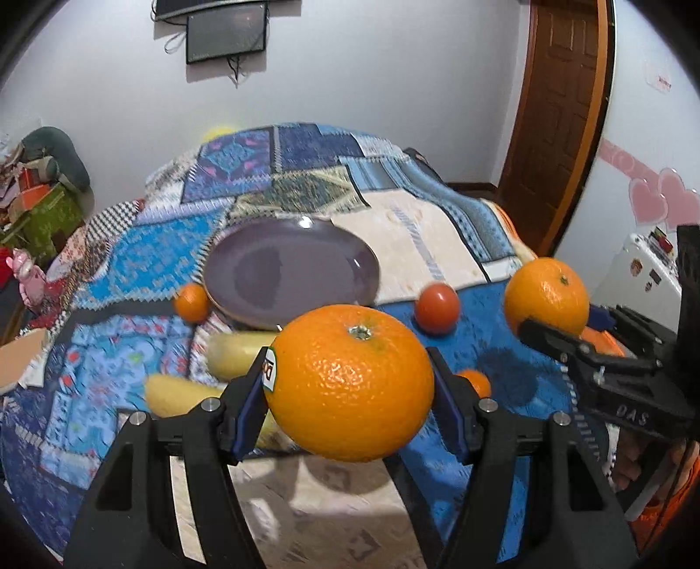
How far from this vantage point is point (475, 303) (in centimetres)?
28.8

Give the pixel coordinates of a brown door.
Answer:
(564, 109)

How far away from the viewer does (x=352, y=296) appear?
275mm

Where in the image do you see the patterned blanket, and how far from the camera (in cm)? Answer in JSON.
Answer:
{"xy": [131, 350], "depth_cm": 19.1}

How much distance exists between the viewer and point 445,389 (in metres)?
0.084

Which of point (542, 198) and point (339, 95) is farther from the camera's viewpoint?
point (542, 198)

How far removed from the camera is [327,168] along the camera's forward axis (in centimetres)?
55.6

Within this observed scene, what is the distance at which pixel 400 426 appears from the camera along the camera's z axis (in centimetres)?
7.4

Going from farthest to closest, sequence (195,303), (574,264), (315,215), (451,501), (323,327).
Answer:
(574,264) → (315,215) → (195,303) → (451,501) → (323,327)

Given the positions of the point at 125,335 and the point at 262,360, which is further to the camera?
the point at 125,335

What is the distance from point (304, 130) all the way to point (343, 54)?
907 millimetres

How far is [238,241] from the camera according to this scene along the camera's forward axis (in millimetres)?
316

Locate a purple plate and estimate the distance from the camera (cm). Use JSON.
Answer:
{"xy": [291, 271], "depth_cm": 30.0}

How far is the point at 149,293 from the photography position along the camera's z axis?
25.4 cm

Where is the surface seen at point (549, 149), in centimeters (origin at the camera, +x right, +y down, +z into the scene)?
(146.5, -98.6, 140.1)

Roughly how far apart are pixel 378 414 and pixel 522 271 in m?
0.144

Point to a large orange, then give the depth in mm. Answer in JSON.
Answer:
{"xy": [350, 383], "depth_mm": 74}

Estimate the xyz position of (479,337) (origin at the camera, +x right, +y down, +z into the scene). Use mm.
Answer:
(133, 57, 253)

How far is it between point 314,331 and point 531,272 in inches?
5.76

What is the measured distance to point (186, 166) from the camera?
21.08 inches

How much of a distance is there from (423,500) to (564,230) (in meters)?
1.429
